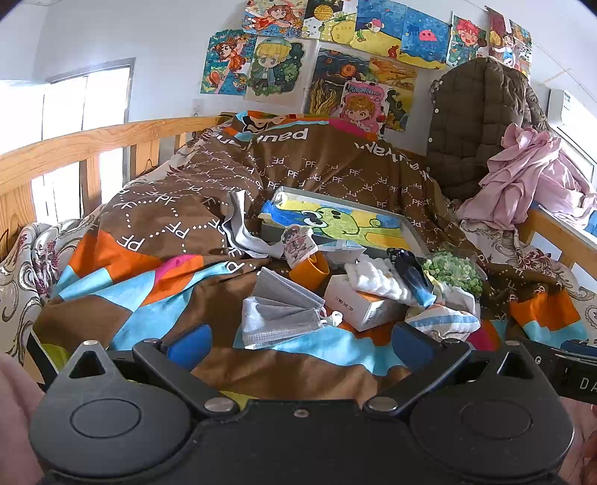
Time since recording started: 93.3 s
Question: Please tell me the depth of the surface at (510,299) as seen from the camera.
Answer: About 40.0 cm

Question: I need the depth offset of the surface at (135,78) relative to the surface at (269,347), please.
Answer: About 89.2 cm

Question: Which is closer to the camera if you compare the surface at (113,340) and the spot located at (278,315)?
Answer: The surface at (113,340)

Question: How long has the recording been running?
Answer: It has been running for 93.3 s.

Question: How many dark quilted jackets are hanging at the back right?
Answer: There is one dark quilted jacket.

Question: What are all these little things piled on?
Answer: They are piled on a bed with a colourful, mostly brown patterned cover.

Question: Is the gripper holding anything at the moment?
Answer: No, the gripper isn't holding anything.

